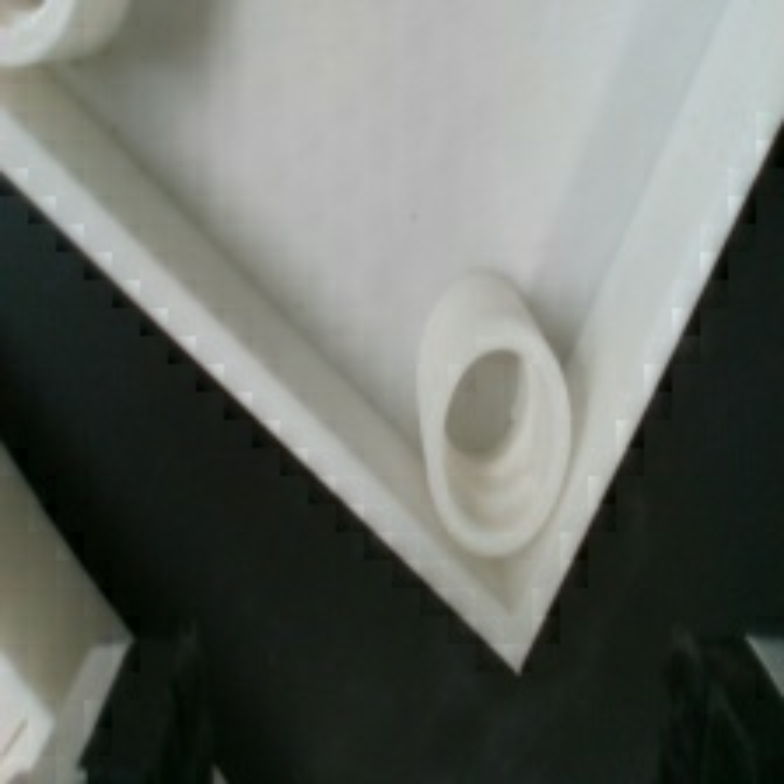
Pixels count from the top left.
How far away from the viewer does the round corner socket seen at <495, 502> sit (m)? No need to be exact.
Roughly 0.13 m.
Tell me how wide the round corner socket seen at <495, 502> is. Answer in m. No need to be exact.
Roughly 0.03 m.
